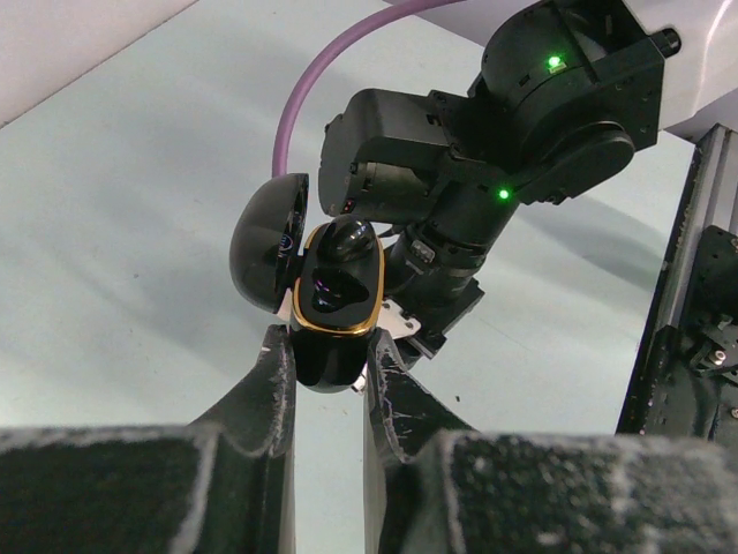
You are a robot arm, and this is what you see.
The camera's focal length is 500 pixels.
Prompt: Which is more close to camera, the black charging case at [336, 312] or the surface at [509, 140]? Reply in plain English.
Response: Of the black charging case at [336, 312] and the surface at [509, 140], the one in front from the camera's view is the black charging case at [336, 312].

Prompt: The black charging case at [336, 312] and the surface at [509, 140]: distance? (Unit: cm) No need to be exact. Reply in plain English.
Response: Measured in 3D, the distance from the black charging case at [336, 312] to the surface at [509, 140] is 18 centimetres.

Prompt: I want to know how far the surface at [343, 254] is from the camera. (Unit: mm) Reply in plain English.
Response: Seen from the camera, the surface at [343, 254] lies at a depth of 120 millimetres.

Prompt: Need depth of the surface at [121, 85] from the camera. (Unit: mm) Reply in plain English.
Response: Measured from the camera, the surface at [121, 85] is 586 millimetres away.

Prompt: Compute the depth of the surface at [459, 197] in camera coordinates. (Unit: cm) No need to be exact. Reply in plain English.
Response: The distance from the camera to the surface at [459, 197] is 28 centimetres.

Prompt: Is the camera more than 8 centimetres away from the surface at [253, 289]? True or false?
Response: true

